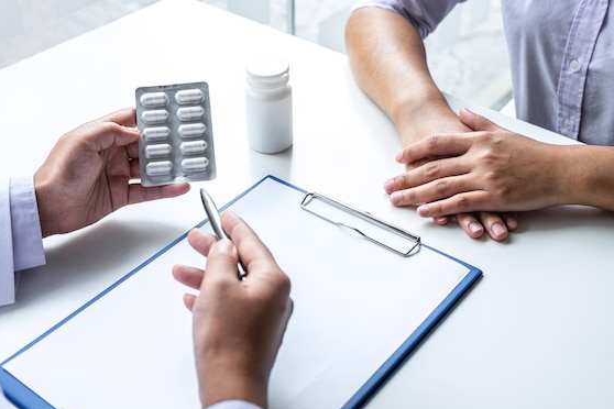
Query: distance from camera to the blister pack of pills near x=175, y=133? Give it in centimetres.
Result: about 93.6 cm
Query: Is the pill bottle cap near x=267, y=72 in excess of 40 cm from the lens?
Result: yes
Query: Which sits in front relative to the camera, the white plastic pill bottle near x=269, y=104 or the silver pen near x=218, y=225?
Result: the silver pen
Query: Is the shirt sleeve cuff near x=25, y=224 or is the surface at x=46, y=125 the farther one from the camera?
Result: the surface at x=46, y=125
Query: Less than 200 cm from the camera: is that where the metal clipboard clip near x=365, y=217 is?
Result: yes
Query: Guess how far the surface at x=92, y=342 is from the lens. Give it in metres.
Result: about 0.843 m
